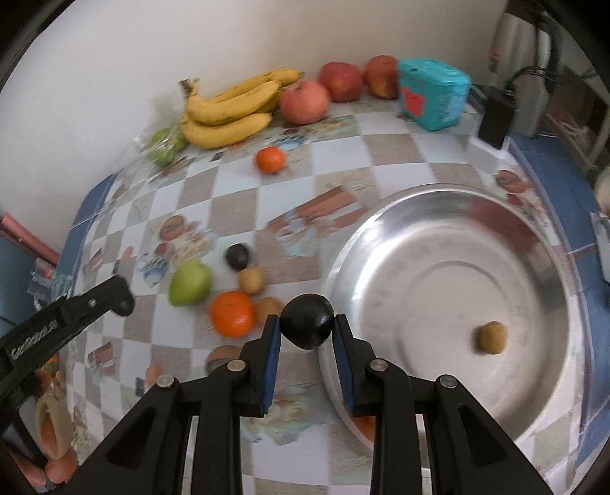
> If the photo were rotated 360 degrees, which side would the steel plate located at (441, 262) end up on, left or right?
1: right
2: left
1
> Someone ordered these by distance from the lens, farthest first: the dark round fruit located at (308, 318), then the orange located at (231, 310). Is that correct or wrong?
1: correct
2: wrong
2
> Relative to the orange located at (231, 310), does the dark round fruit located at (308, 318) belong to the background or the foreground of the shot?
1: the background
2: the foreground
2
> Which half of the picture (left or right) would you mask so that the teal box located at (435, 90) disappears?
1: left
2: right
2
